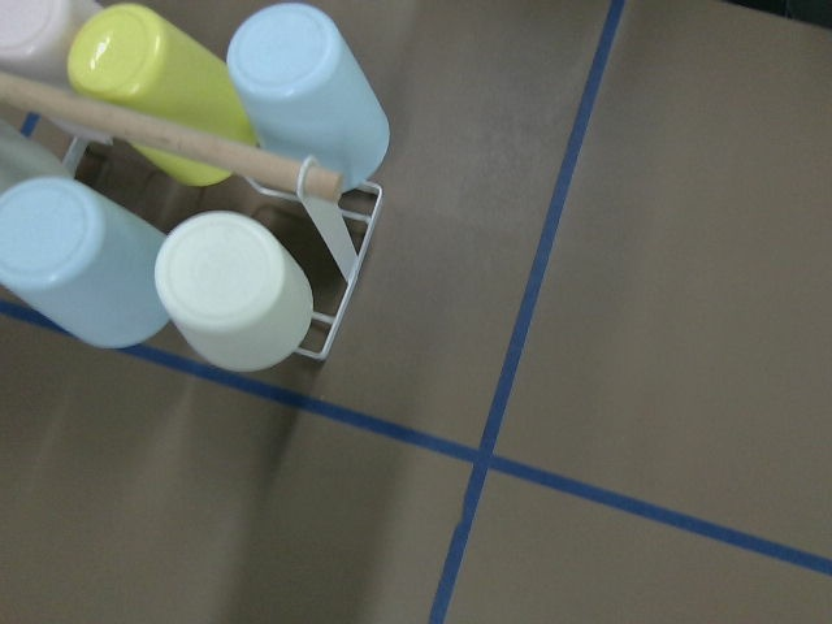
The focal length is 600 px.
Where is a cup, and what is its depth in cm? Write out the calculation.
Position in the image: (310, 103)
Edges: (253, 125), (362, 71)
Span in pixels = √((362 − 253)² + (125 − 71)²) = 122 px
Real span ≈ 6.1 cm
Distance from the camera = focal length × real span ÷ span in pixels = 600 × 6.1 ÷ 122 = 30.0 cm
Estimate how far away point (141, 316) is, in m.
0.322
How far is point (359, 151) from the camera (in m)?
0.333
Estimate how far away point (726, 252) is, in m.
0.432
